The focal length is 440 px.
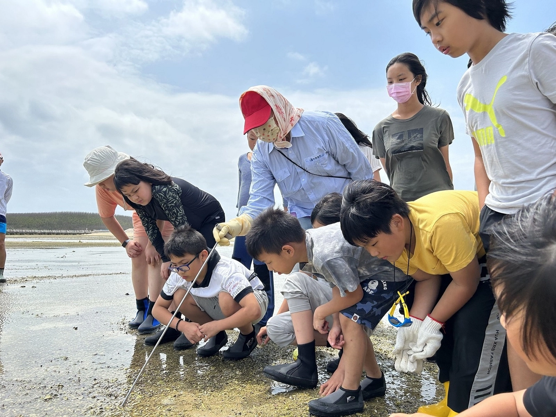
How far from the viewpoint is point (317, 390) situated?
91.0 inches

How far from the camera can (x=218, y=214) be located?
12.0 feet

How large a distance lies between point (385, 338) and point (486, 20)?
2.30 metres

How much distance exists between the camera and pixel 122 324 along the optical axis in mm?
3750

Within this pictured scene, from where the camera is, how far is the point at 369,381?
2211 mm

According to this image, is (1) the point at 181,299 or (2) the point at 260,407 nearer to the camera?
(2) the point at 260,407

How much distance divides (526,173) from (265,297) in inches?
76.7

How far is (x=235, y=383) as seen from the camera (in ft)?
7.97

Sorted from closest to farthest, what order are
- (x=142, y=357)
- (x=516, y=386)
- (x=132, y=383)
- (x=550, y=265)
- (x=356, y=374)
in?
(x=550, y=265) → (x=516, y=386) → (x=356, y=374) → (x=132, y=383) → (x=142, y=357)

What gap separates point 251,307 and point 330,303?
0.74 metres

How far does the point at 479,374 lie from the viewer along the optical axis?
1.77 m

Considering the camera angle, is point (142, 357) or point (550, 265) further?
point (142, 357)

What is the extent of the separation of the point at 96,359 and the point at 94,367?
0.46 ft

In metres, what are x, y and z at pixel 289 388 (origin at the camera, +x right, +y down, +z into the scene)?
(0.06, 0.96, 2.36)

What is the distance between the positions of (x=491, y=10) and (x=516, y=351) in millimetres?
1353

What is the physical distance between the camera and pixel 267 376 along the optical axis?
7.84 feet

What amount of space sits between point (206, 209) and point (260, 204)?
0.61 m

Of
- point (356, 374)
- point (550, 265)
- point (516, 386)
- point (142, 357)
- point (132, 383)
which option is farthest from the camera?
point (142, 357)

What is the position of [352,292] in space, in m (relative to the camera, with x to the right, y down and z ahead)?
(0.36, 0.41, 2.13)

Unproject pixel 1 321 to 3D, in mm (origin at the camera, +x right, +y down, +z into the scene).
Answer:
(-2380, 978, 3809)

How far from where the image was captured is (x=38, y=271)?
773 centimetres

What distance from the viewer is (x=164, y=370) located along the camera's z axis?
8.64ft

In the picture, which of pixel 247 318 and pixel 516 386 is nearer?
pixel 516 386
